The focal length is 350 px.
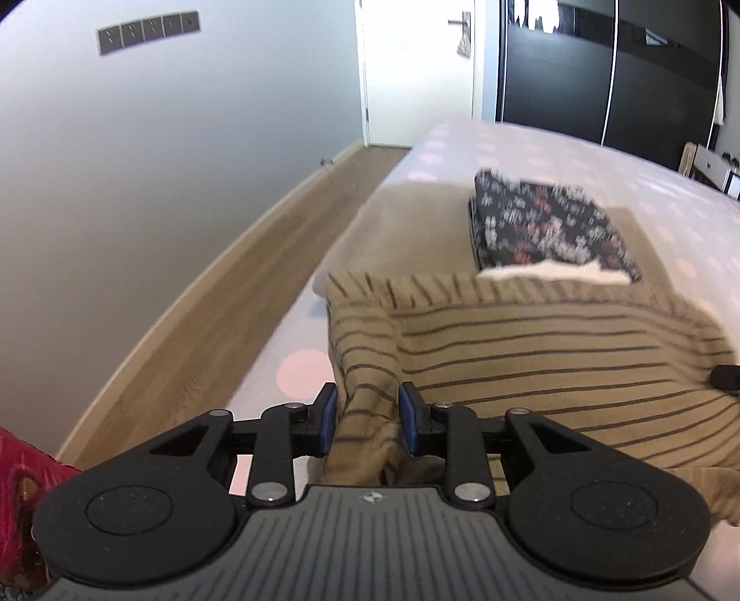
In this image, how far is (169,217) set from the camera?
982 mm

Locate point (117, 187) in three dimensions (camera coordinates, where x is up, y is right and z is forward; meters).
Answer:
(0.342, -0.744, 0.751)

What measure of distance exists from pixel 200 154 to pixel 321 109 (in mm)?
864

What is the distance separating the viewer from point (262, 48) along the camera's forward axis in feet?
3.542

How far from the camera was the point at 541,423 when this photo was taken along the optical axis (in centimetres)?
8.2

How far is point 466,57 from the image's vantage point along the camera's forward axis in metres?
1.632

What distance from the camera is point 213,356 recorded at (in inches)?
40.95

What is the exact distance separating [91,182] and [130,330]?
19.40 inches

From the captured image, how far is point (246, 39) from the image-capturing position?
3.216ft

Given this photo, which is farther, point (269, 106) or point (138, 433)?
point (269, 106)

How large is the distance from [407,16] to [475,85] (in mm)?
613

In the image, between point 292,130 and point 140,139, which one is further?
point 292,130

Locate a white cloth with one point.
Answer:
(555, 273)

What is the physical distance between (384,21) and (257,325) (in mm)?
1909

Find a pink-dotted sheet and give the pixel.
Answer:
(671, 199)

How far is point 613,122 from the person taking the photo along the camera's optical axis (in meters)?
1.589

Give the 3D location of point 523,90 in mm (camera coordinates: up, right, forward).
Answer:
(1338, 925, 1696)

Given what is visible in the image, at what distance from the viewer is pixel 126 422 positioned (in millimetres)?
859

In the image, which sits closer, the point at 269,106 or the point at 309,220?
the point at 269,106
